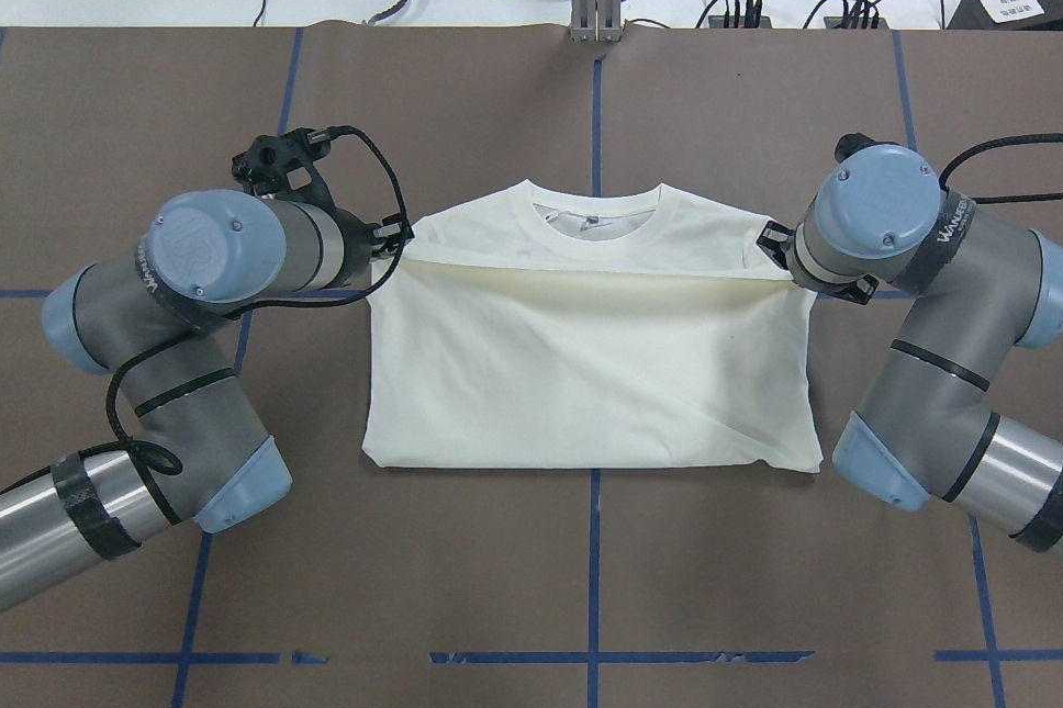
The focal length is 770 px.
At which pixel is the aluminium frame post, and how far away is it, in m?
(595, 17), 0.992 m
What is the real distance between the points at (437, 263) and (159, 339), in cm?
34.3
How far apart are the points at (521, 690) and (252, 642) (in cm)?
27.2
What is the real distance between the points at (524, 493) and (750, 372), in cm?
27.8
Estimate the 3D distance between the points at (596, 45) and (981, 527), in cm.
76.0
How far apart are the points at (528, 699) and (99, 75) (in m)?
0.955
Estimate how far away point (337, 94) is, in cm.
99.0
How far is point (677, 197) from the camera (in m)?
0.936
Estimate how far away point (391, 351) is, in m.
0.844
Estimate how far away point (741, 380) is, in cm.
83.8
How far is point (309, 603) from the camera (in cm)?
77.0
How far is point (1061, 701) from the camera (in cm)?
75.0
